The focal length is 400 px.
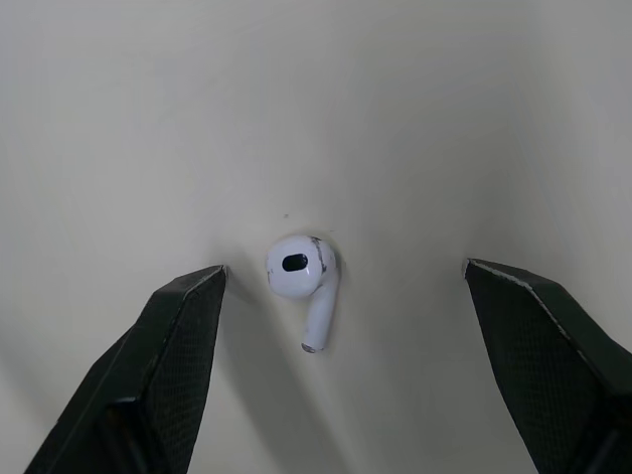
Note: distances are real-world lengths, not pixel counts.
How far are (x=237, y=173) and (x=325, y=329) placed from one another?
46mm

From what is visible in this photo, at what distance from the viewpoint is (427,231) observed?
0.100m

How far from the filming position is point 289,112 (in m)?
0.095

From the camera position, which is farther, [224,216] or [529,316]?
[224,216]

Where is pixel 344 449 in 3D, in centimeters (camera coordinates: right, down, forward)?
(0.8, 6.3, 11.6)

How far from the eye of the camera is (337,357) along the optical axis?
109 millimetres

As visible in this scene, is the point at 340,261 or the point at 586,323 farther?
the point at 340,261

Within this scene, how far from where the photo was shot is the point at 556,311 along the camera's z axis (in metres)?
0.067

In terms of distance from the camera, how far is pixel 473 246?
0.101 m

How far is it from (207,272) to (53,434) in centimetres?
3.9

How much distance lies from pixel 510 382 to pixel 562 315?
0.81 inches

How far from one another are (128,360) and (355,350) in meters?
0.063

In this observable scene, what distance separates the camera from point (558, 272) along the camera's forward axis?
0.101 meters

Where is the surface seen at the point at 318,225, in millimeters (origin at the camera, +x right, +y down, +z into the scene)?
(1, -3, 101)

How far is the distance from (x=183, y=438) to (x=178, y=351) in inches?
0.61

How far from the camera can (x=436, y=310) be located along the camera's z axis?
4.10 inches

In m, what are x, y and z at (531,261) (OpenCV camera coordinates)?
(0.056, 0.006, 0.101)

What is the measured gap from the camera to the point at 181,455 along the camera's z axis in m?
0.070

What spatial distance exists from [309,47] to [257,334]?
0.075m

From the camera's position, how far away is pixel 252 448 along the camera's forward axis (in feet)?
0.383
